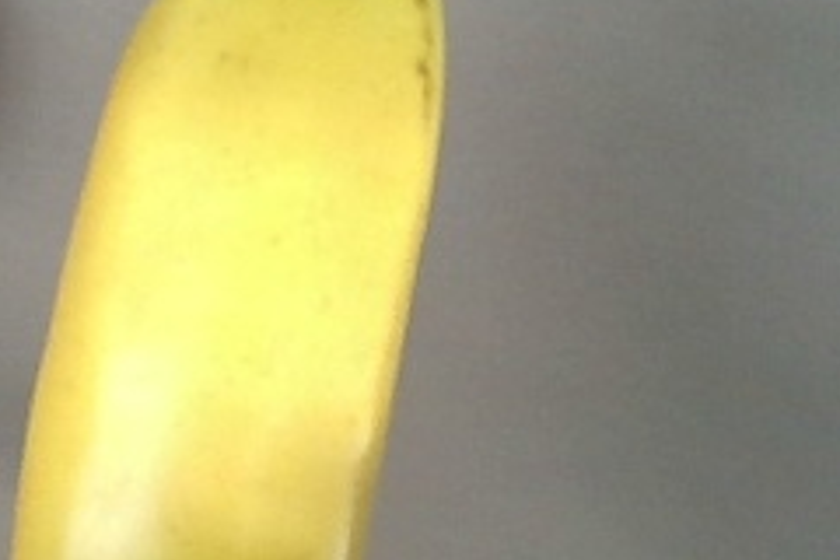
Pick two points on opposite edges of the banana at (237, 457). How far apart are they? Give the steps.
Real span: about 3.3 cm
Edges: (30, 431), (377, 476)
Span in pixels = sqrt((377 - 30)^2 + (476 - 431)^2) = 350 px
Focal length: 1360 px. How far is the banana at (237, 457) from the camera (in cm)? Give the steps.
Distance from the camera = focal length * real span / span in pixels = 1360 * 3.3 / 350 = 12.8 cm
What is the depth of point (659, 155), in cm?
29.8
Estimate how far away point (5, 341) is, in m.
0.34
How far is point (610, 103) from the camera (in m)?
0.30
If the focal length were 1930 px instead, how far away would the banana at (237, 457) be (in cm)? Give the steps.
Distance from the camera = focal length * real span / span in pixels = 1930 * 3.3 / 350 = 18.2 cm
